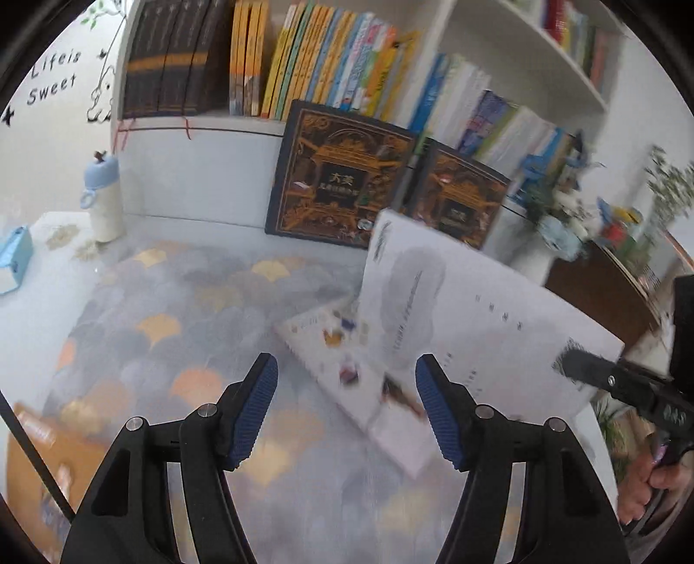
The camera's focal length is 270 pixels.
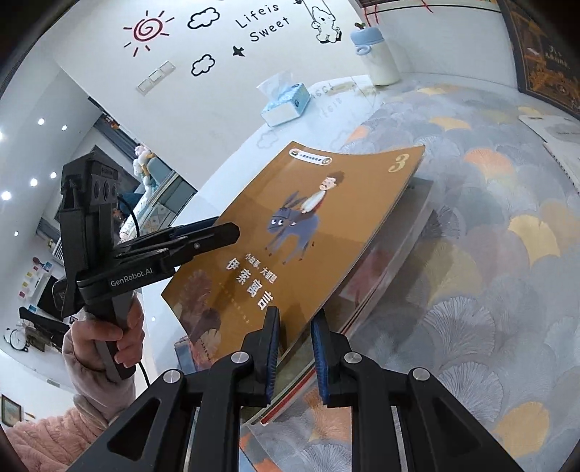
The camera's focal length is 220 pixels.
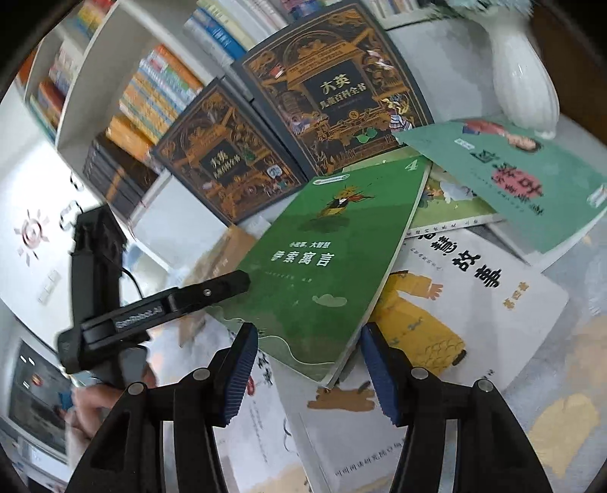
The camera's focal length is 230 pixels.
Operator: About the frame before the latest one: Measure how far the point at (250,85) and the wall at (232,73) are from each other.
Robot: approx 15.9 cm
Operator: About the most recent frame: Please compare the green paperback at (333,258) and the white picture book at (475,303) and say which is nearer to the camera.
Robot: Looks like the white picture book.
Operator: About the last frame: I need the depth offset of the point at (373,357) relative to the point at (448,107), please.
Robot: Estimated -13.6 cm.
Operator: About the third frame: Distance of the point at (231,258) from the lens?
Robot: The point at (231,258) sits about 32.2 cm away.
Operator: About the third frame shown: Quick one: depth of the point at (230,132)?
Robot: About 30.4 cm.
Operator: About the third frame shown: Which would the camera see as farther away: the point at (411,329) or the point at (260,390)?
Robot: Looks like the point at (260,390).
